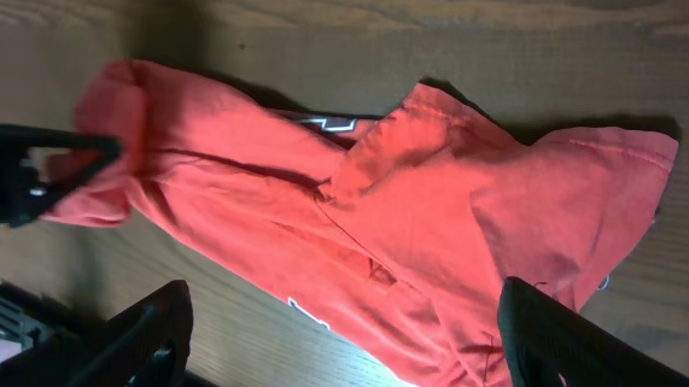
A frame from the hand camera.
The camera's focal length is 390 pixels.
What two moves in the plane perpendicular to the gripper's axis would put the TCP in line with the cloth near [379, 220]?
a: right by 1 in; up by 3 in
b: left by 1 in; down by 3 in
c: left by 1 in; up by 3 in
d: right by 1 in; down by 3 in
d: right by 1 in; down by 3 in
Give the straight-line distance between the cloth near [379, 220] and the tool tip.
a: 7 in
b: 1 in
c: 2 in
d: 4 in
a: 7 in
